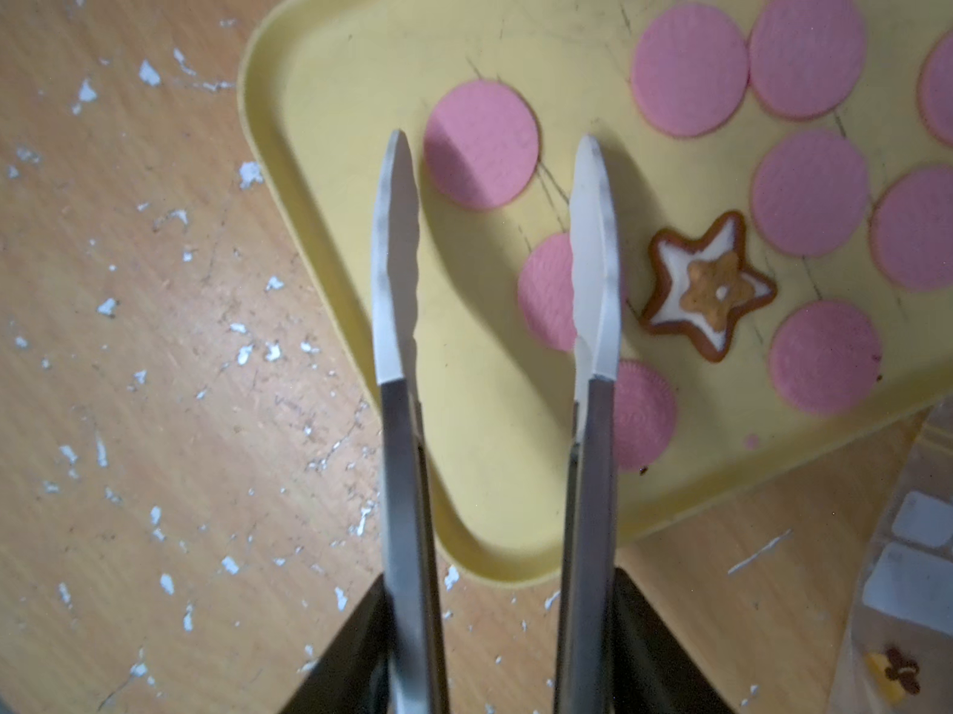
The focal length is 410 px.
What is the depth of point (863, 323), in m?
0.160
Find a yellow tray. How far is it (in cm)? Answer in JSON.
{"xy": [348, 66], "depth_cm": 15.3}
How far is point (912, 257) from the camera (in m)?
0.158
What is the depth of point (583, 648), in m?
0.065
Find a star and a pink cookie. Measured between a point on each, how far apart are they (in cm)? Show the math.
Star: pixel (712, 289), depth: about 14.5 cm
Pink cookie: pixel (481, 140), depth: about 15.5 cm
Offset across the image: about 9.8 cm
Depth offset = 15.5 - 14.5 = 1.0 cm
Straight-line distance = sqrt(offset across the image^2 + depth offset^2) = sqrt(9.8^2 + 1.0^2) = 9.9 cm
